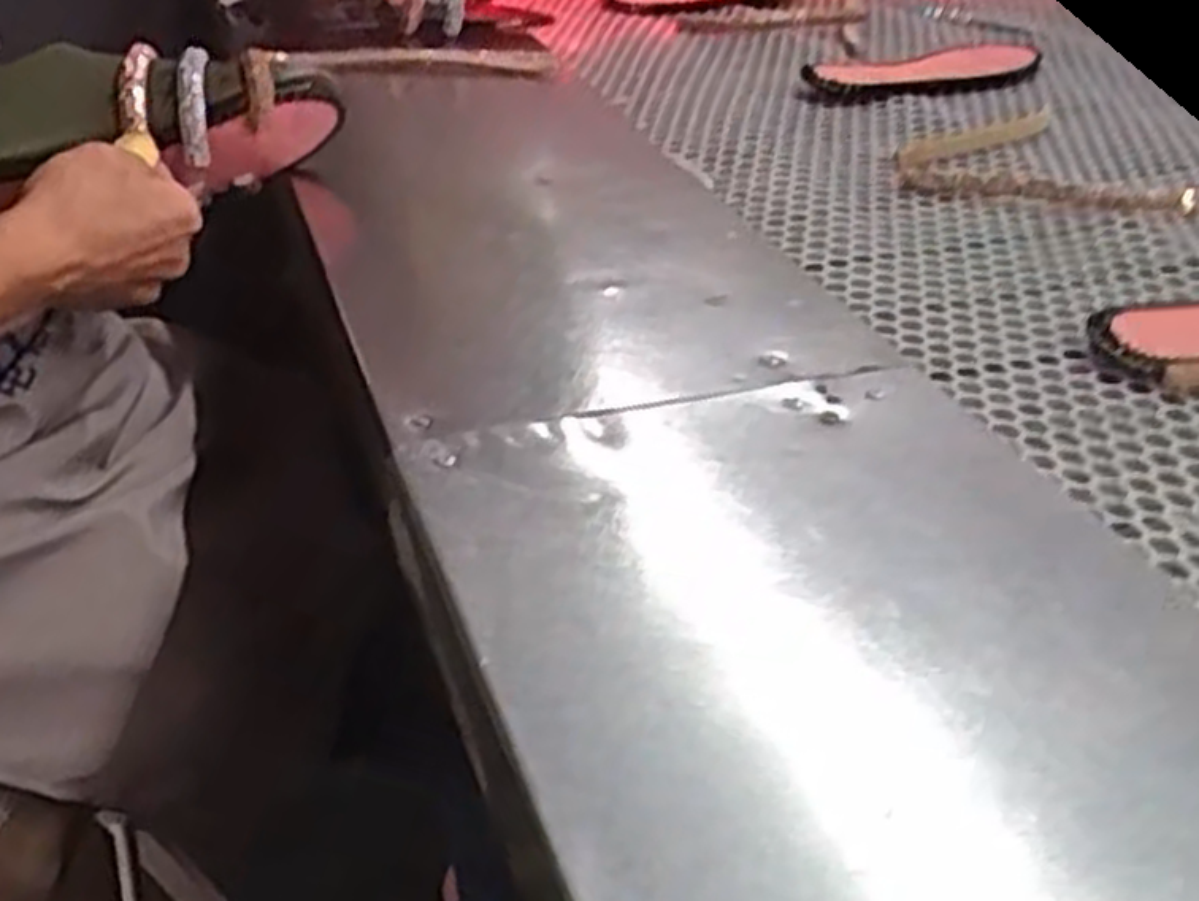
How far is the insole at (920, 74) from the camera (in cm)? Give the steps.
Edge pixels: (807, 83), (1040, 59)
True size ≈ 18.2 cm
Size in the image = √((1040 - 807)² + (83 - 59)²) = 234 px
Focal length ≈ 1250 px
Distance = focal length × true size / size in the image = 1250 × 18.2 / 234 = 97.2 cm
